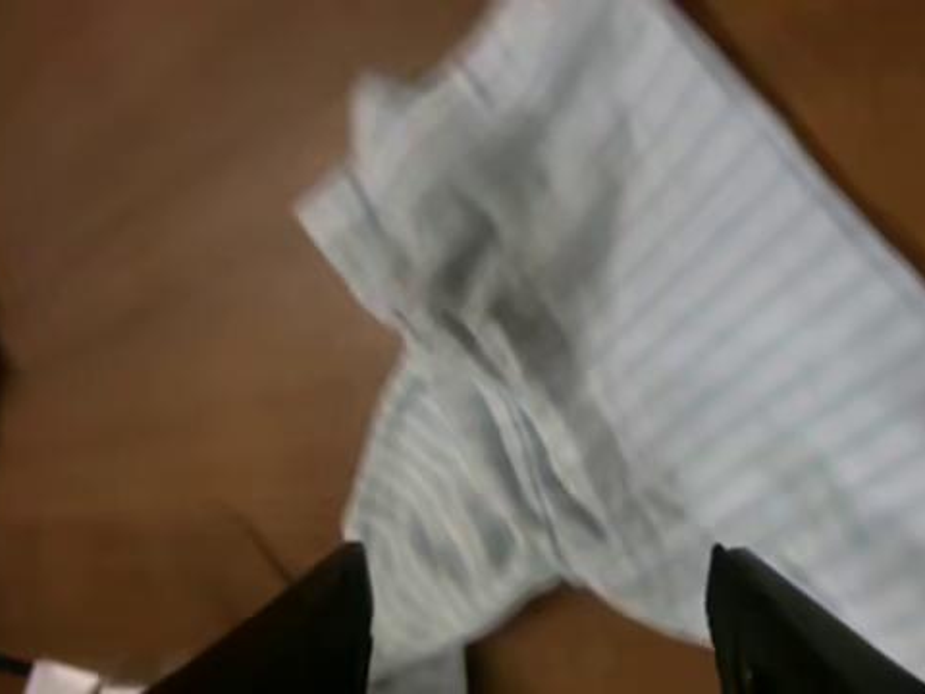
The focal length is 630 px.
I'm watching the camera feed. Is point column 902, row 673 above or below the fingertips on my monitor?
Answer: Below.
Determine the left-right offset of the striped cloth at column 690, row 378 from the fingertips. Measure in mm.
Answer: Right by 37 millimetres.
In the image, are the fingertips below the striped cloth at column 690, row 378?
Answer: Yes.
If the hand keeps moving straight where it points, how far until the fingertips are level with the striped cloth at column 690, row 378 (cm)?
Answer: 7.9 centimetres.
